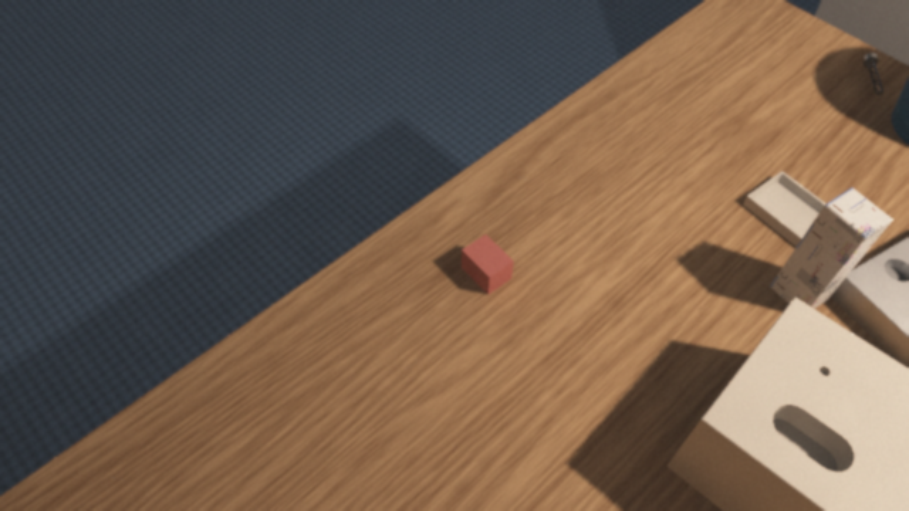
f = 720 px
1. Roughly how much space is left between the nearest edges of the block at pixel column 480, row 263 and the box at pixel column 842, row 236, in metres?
0.17
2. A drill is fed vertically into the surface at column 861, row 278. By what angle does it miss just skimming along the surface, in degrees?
89
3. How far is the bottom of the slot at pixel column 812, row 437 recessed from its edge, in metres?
0.02
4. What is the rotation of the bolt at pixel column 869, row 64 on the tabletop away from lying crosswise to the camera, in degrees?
82
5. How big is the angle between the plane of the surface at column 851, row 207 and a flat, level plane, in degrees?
0
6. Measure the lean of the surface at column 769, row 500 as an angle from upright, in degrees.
0
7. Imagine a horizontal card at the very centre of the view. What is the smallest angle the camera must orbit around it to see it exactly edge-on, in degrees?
55
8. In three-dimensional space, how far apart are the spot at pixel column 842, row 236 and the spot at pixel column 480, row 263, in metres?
0.21
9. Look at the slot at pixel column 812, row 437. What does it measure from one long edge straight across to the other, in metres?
0.02
